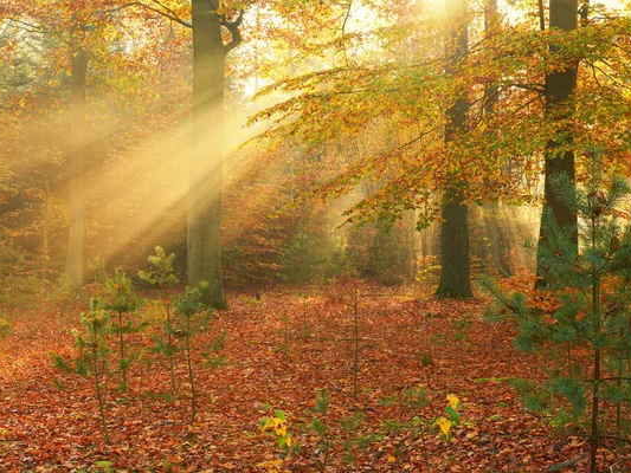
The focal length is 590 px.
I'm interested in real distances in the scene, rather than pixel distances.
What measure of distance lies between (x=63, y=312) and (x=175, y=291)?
16.1 ft

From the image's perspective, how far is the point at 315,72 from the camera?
8797mm

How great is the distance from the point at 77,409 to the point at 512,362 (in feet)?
17.5

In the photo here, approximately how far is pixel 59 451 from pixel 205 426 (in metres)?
1.36

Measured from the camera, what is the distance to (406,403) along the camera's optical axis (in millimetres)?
6185

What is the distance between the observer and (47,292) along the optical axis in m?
15.6

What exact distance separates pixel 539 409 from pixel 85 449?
13.2ft

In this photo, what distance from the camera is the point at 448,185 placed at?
9166 millimetres

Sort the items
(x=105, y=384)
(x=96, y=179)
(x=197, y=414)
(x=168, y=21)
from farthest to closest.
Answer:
(x=96, y=179)
(x=168, y=21)
(x=105, y=384)
(x=197, y=414)

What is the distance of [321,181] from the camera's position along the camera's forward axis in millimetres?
23015

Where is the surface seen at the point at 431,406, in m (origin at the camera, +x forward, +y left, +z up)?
(6.11, -1.21, -1.77)

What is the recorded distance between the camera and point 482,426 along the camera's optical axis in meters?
5.26

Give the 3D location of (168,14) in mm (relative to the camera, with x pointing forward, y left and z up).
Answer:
(13205, 3302, 4993)

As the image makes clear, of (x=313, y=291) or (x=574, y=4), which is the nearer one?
(x=574, y=4)

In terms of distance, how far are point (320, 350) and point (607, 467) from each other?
518 centimetres

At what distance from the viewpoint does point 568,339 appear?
3228 millimetres

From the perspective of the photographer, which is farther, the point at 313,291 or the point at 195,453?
the point at 313,291

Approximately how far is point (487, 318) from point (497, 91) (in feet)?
24.3

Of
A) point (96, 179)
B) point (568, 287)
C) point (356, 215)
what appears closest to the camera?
point (568, 287)

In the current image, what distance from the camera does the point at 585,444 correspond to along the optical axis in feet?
14.4

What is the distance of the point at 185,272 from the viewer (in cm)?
1944

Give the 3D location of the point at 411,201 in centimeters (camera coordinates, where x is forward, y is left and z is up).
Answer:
(863, -141, 51)
